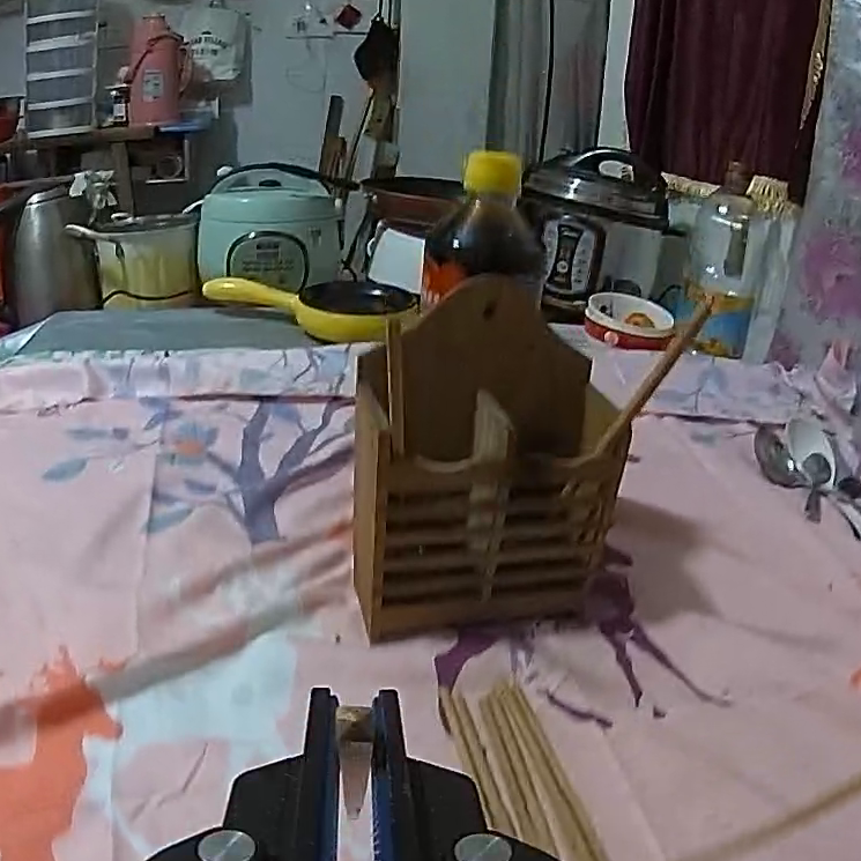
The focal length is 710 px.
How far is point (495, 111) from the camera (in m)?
2.076
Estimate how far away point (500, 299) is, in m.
0.380
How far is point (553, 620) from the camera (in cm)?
43.2
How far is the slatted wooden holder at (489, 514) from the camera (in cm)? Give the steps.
Physical span: about 20.0 cm
Edges: (491, 279), (491, 620)
Span in the image = 620 - 279 = 341 px
Distance from the camera = focal length * physical span / span in the image = 710 * 20.0 / 341 = 41.6 cm
